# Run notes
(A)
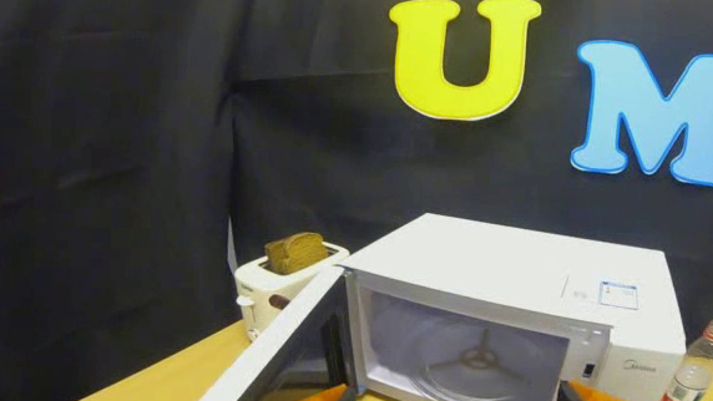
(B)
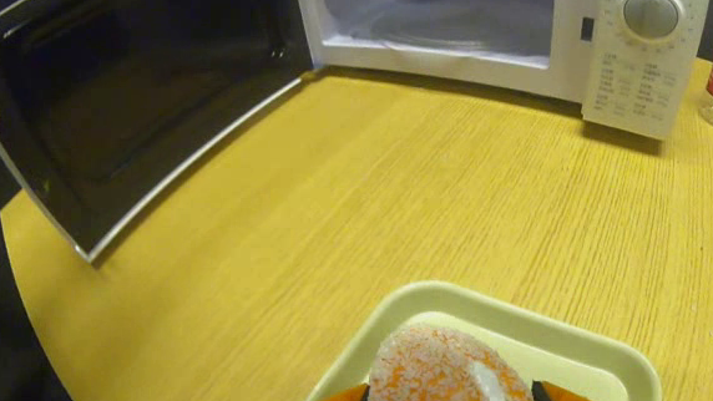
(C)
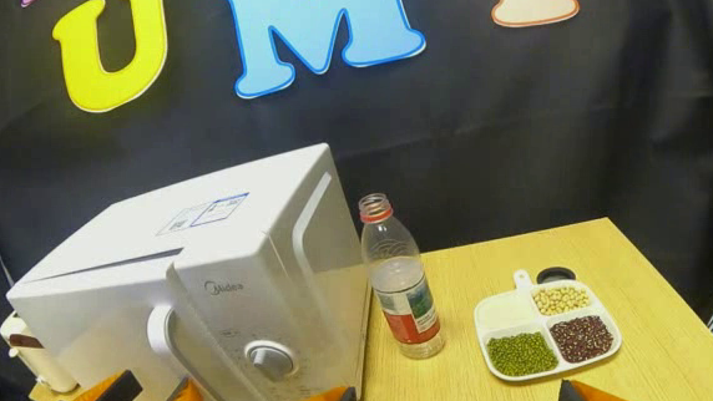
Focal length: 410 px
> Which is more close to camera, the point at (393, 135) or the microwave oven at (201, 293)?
the microwave oven at (201, 293)
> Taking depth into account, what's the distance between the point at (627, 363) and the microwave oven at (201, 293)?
40.7 centimetres
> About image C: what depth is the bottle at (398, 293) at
38.6 centimetres
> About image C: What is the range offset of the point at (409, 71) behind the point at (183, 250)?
33.5 centimetres
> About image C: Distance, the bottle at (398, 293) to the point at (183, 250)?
21.0 centimetres
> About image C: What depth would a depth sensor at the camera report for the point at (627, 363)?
30.1 centimetres
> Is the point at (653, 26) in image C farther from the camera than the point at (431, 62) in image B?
yes
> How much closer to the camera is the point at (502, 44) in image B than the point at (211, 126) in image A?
65.9 centimetres
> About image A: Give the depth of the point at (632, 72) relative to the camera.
57.9 centimetres
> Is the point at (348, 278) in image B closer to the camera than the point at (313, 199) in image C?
yes
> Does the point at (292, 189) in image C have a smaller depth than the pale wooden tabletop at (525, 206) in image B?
no
